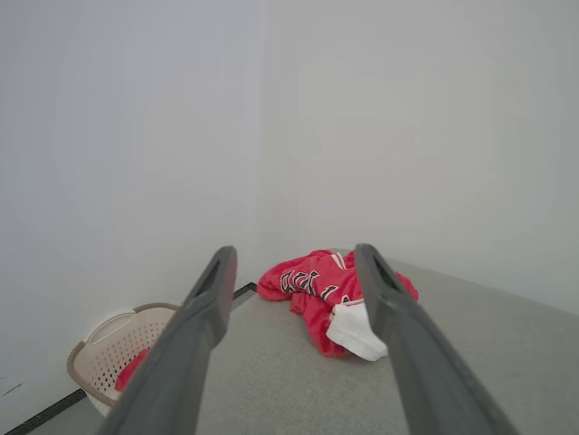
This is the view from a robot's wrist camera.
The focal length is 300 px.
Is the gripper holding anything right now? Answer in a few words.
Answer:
Nothing, it looks empty
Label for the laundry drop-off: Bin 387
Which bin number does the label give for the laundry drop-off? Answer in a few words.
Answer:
Bin 387
What's the spatial distance between the point at <547, 297> and the beige perforated basket @ <122, 338>?
Answer:
~92.9 cm
Give me the depth of the beige perforated basket @ <122, 338>.
Answer:
~69.7 cm
Please tell me the depth of the point at <314, 70> as seen from the camera.
Answer:
~69.9 cm
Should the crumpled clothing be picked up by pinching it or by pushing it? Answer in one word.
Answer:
Pinching
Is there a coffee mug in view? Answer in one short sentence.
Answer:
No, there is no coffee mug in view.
distance camera the point at <147, 248>
Answer:
~70.6 cm
